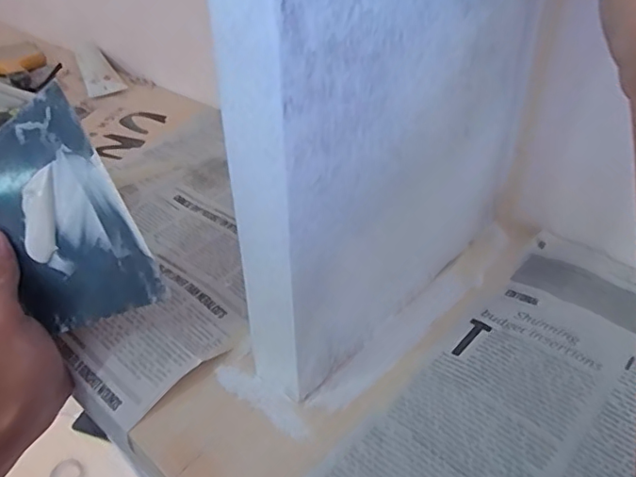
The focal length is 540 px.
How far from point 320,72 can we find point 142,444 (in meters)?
0.232

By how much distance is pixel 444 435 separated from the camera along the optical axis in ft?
1.015

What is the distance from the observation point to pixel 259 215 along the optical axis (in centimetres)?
25.8

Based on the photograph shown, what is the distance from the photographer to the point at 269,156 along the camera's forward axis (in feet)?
0.764

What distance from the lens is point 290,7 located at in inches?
7.75

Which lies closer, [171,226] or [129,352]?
[129,352]

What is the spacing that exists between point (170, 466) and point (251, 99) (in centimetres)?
20.7

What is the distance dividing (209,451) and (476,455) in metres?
0.148

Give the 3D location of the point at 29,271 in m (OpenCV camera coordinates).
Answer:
(-0.185, 0.021, 0.341)

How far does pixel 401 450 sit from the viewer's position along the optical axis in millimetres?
303

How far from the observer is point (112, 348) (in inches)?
14.10

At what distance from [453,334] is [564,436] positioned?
0.296ft

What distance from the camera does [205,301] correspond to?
0.399 metres

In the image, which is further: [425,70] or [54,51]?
[54,51]

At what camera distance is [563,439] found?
0.305 meters

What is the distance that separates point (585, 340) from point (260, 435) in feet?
0.706

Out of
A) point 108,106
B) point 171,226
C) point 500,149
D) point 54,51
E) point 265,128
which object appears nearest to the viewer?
point 265,128

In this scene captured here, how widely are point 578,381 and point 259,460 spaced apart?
19.6 centimetres

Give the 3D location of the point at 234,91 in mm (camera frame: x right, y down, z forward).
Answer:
(-35, -62, 227)

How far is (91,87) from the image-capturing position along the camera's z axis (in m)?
0.715

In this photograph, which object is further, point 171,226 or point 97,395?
point 171,226

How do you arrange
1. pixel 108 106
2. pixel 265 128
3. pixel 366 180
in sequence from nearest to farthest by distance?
pixel 265 128, pixel 366 180, pixel 108 106

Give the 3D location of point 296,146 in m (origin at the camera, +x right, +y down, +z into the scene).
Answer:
(-0.009, -0.040, 0.233)
